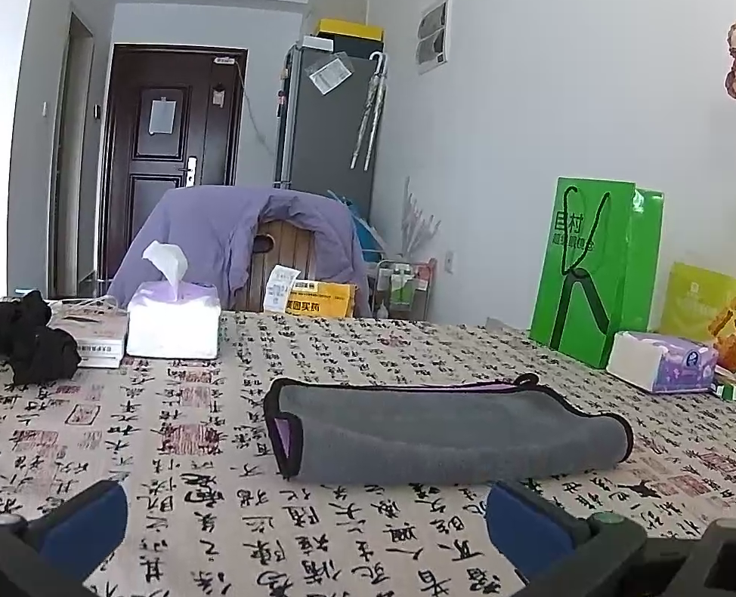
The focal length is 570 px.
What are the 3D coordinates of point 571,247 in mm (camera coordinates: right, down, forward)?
(320, -84, 848)

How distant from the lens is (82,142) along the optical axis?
12.726ft

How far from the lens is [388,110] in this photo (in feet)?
10.471

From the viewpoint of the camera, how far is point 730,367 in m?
0.810

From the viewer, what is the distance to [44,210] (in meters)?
3.114

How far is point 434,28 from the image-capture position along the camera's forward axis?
8.057 feet

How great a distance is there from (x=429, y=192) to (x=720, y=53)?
1.683m

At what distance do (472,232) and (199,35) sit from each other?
12.013ft

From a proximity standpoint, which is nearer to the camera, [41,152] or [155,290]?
[155,290]

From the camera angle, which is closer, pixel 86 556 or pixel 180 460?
pixel 86 556

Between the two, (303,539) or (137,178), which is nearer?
(303,539)

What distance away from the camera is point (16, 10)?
2195 mm

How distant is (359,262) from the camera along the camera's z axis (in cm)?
132.5

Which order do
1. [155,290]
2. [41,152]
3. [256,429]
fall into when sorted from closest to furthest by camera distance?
[256,429] → [155,290] → [41,152]

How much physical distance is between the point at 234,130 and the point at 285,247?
12.703 feet

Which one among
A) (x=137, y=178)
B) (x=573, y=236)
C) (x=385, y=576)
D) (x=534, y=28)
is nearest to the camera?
(x=385, y=576)

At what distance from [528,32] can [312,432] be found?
5.720 ft

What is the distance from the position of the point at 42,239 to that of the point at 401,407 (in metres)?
3.365

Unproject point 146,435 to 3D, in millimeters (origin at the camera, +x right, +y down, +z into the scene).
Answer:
(-170, 105, 403)

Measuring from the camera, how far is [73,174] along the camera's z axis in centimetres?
382.3

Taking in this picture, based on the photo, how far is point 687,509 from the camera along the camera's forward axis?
1.256 feet

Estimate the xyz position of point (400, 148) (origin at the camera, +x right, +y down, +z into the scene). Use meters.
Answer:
(0.182, -0.812, 2.987)

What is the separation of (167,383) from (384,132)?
298.2 centimetres
